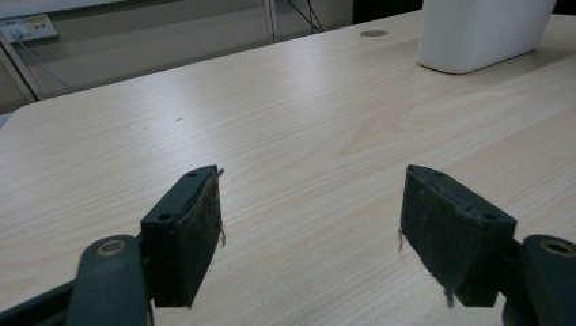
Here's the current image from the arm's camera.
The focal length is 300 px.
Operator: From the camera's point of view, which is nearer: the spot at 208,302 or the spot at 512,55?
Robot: The spot at 208,302
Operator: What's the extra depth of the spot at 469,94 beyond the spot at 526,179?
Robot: 4.3in
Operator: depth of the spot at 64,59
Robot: 49.5in
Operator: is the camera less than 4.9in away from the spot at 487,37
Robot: No
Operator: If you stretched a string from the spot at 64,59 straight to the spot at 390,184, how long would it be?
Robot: 61.1in
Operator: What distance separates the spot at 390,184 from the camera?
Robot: 7.7in
